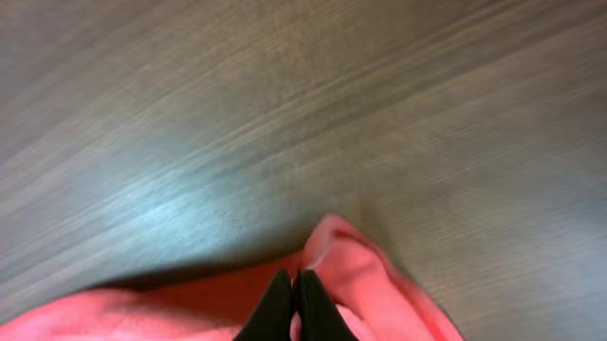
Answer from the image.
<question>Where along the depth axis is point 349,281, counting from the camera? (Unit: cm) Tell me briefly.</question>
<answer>Point 349,281 lies at roughly 19.9 centimetres from the camera.</answer>
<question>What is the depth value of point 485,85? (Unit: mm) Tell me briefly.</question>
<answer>Point 485,85 has a depth from the camera of 178 millimetres.</answer>
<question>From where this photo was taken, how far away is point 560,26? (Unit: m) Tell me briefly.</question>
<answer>From where the picture was taken, point 560,26 is about 0.167 metres away.</answer>
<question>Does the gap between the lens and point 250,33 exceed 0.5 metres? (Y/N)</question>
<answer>N</answer>
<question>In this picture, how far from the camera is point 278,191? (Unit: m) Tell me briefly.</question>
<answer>The camera is separated from point 278,191 by 0.214 metres.</answer>
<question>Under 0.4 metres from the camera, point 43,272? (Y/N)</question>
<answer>Y</answer>
